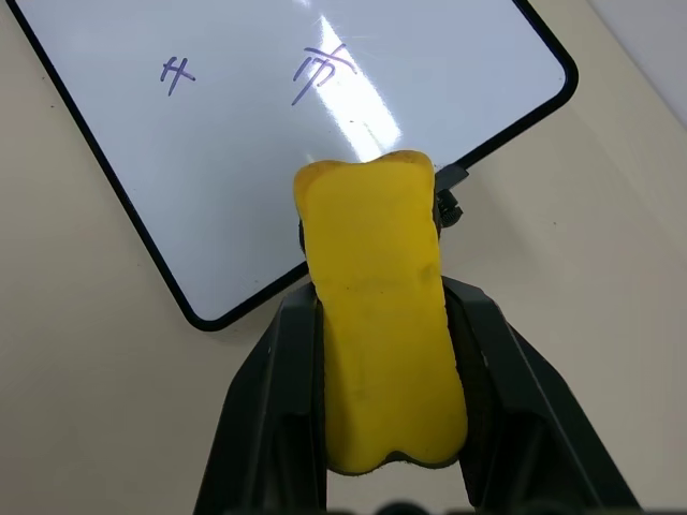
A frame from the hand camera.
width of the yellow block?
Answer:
about 2.2 cm
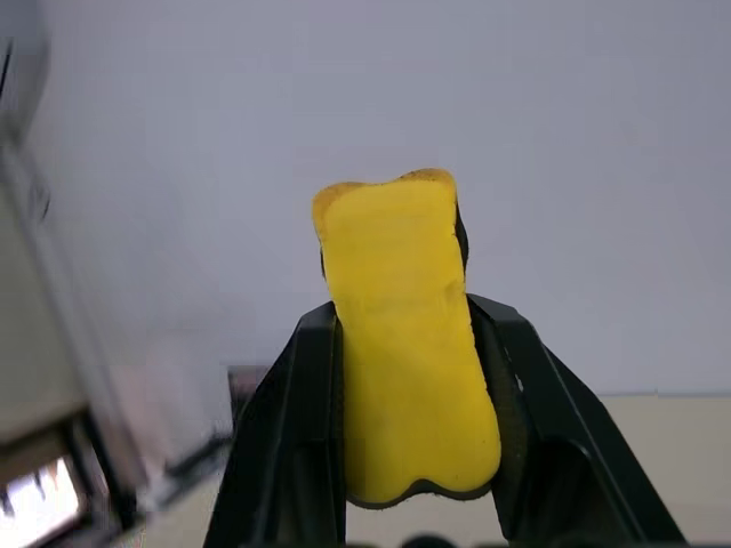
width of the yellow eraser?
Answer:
about 2.3 cm
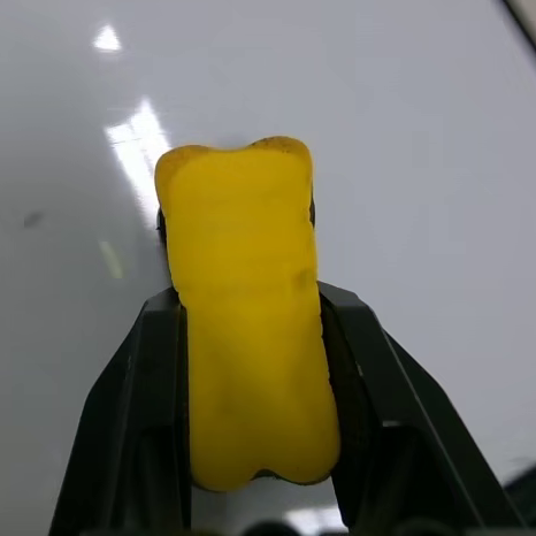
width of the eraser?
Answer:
about 2.4 cm
